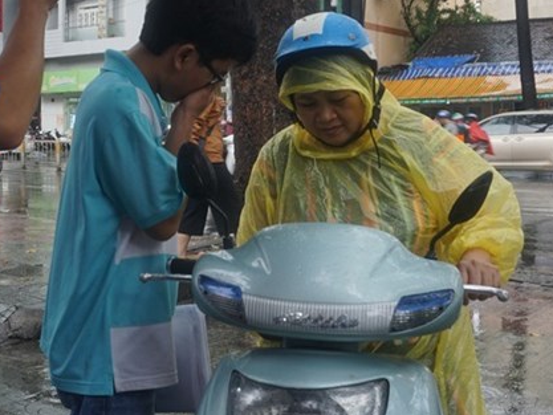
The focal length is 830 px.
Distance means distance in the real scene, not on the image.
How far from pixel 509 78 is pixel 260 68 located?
68.4 ft

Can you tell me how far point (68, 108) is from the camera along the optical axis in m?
34.2

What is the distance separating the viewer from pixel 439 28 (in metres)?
29.9

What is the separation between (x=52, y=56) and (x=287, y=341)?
34010mm

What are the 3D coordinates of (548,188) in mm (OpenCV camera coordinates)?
(5027, -370, 15883)

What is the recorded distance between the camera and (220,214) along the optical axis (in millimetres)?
1662

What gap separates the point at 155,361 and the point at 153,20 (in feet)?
2.51

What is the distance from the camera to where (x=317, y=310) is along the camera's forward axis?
143 centimetres

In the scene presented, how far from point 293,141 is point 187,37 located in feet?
1.42

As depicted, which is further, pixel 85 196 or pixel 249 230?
pixel 249 230

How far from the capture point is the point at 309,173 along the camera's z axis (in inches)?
82.3

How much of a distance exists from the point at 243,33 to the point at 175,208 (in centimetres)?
45

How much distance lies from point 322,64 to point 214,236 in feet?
23.8

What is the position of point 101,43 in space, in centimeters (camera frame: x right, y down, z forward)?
(-685, -642, 3173)

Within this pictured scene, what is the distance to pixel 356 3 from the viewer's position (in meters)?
27.6

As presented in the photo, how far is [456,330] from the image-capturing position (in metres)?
2.03

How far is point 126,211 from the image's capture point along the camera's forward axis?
1747 mm

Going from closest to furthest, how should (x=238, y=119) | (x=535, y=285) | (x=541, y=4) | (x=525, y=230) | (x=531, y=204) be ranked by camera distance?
1. (x=238, y=119)
2. (x=535, y=285)
3. (x=525, y=230)
4. (x=531, y=204)
5. (x=541, y=4)

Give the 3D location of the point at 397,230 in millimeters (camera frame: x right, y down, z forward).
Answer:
(286, 51, 2021)

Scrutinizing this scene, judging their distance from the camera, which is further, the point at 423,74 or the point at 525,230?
the point at 423,74

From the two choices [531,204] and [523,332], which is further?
[531,204]

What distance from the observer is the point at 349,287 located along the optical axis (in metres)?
1.46

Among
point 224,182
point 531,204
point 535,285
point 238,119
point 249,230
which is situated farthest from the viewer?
point 531,204
